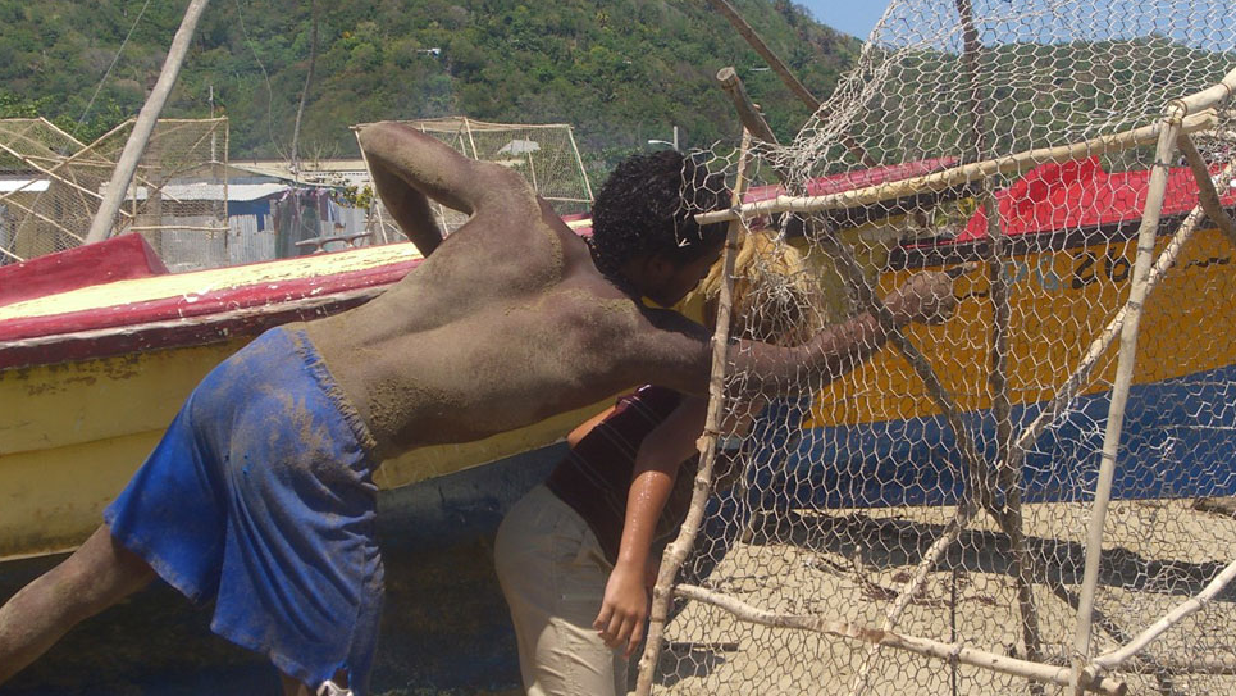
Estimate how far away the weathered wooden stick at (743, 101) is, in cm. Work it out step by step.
Edge pixels: (721, 68), (768, 146)
Physical size ≈ 17.7 cm
Apparent size = √((768 - 721)² + (146 - 68)²) = 91 px
Focal length ≈ 1380 px
Distance = focal length · physical size / apparent size = 1380 · 17.7 / 91 = 268.4 cm
